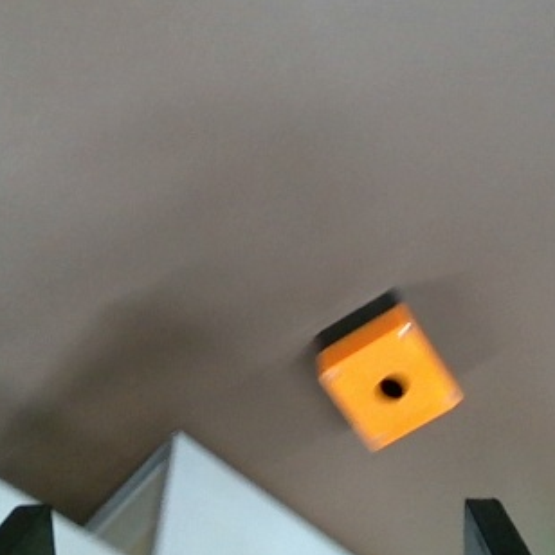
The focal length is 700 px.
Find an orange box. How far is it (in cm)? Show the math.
Position in the image: (382, 373)
Opposite edges: (346, 317), (418, 428)
Size in the image = √((418 - 346)² + (428 - 317)²) = 132 px
Actual size ≈ 9.9 cm
Distance from the camera = focal length × actual size / size in the image = 700 × 9.9 / 132 = 52.5 cm
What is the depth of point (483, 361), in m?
0.562
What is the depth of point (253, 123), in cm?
48.8
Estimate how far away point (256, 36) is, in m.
0.468
